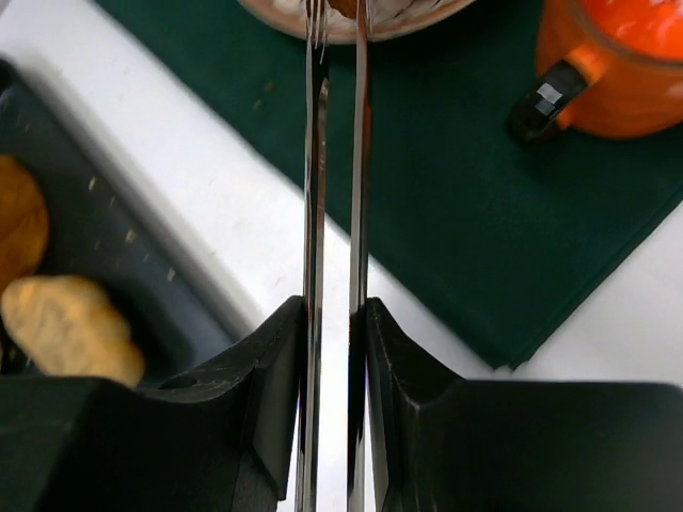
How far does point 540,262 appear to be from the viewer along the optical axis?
21.3 cm

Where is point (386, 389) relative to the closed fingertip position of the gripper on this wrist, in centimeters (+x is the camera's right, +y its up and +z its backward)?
(1.2, -0.4, 7.9)

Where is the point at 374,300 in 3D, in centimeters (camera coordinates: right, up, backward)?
(0.8, -1.6, -13.9)

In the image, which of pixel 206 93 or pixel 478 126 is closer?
pixel 478 126

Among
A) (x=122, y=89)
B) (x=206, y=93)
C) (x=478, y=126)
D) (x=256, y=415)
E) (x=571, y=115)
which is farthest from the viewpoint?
(x=122, y=89)

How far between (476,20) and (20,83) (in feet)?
1.08

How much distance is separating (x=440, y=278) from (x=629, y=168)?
107mm

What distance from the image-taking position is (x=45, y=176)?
1.055ft

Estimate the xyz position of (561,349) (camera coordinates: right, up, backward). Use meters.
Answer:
(0.110, -0.050, -0.216)

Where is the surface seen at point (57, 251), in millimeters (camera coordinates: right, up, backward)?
(-224, 1, -315)

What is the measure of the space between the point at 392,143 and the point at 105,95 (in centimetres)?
22.5

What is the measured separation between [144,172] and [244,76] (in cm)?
10.1

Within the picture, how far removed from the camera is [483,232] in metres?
0.22

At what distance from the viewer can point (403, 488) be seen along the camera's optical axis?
0.202 feet

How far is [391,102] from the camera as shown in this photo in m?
0.24

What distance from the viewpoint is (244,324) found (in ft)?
0.88

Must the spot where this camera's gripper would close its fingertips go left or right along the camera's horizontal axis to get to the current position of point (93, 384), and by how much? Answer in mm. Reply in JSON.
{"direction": "left", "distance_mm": 16}

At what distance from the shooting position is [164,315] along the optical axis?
284 mm

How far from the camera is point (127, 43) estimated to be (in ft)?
1.00

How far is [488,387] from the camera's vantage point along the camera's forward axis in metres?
0.03

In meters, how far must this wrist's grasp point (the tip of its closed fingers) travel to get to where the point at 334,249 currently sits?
0.11

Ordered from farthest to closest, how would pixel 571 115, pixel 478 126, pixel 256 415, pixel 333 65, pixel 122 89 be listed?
pixel 122 89
pixel 333 65
pixel 478 126
pixel 571 115
pixel 256 415

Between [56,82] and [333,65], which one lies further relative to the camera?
[56,82]

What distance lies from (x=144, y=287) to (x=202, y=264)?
0.161ft

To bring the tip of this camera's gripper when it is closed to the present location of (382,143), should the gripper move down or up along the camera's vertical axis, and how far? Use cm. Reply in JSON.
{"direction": "up", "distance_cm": 8.1}

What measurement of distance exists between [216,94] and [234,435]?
25.8cm

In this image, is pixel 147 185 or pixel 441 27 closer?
pixel 441 27
